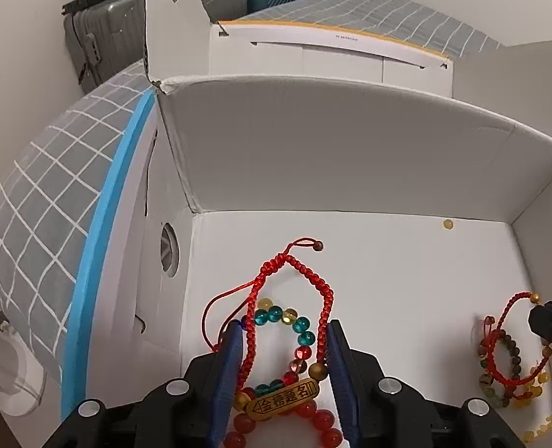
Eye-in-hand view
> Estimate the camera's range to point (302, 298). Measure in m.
0.203 meters
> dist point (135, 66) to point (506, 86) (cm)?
53.1 centimeters
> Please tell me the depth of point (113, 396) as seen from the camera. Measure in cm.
8.3 centimeters
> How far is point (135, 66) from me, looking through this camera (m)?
0.410 meters
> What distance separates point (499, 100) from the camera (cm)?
26.2 centimeters
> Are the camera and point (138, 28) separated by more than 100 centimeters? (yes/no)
No
